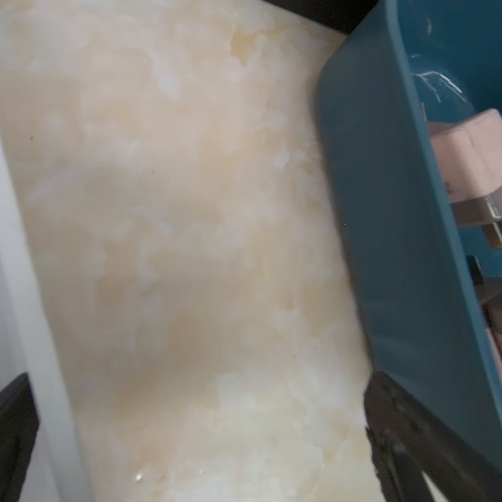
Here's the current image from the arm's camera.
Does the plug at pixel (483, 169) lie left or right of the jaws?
Hmm, right.
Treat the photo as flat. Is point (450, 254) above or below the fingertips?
Point (450, 254) appears above the fingertips in the photo.
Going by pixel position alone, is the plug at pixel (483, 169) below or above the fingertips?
In the image, the plug at pixel (483, 169) is above the fingertips.
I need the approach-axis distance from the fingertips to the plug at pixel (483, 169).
3.1 inches from the fingertips.
